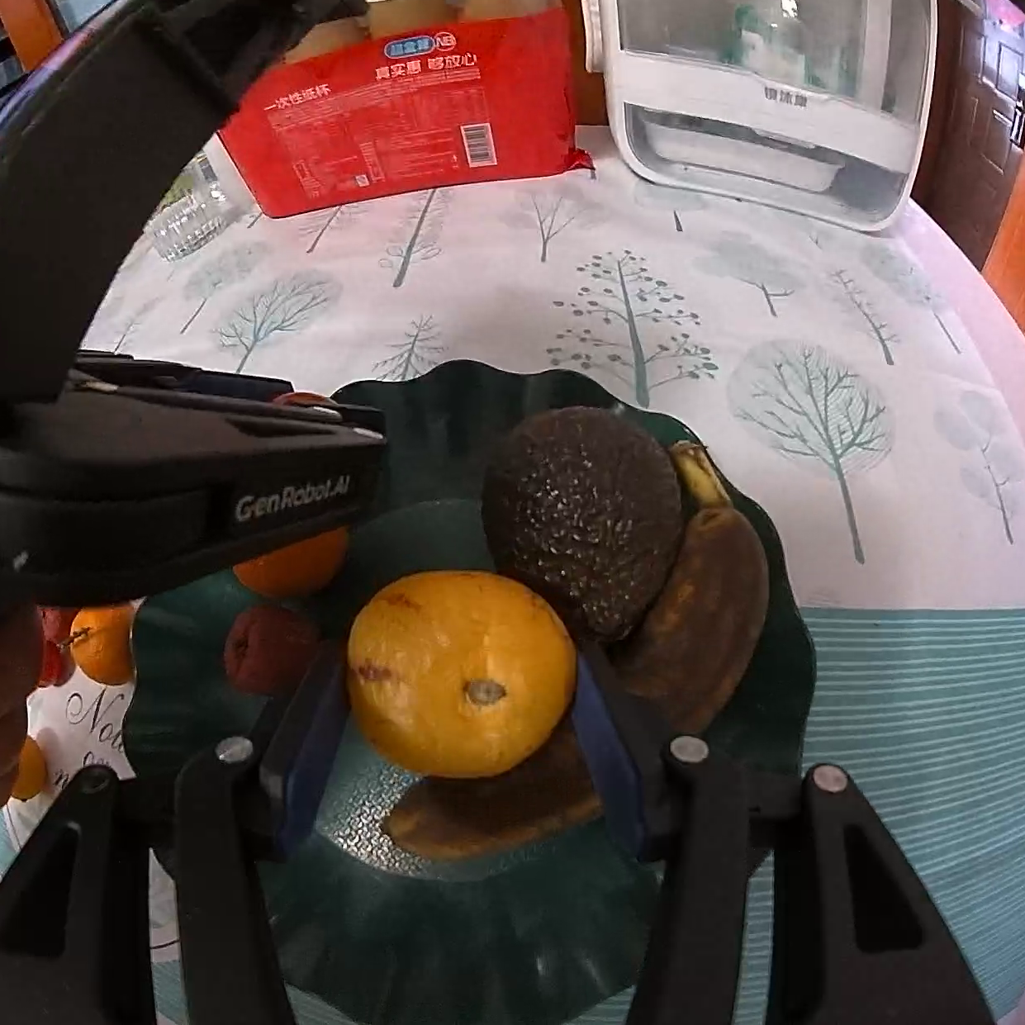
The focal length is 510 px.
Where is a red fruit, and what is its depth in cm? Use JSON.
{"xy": [272, 642], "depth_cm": 15.2}
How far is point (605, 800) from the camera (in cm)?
8.2
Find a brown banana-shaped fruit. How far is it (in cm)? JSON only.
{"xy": [689, 653], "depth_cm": 12.2}
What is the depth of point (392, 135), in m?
0.303
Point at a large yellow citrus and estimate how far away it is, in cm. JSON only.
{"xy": [459, 661], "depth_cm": 10.0}
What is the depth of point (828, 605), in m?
0.153
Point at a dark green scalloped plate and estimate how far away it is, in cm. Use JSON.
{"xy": [529, 937], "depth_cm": 10.6}
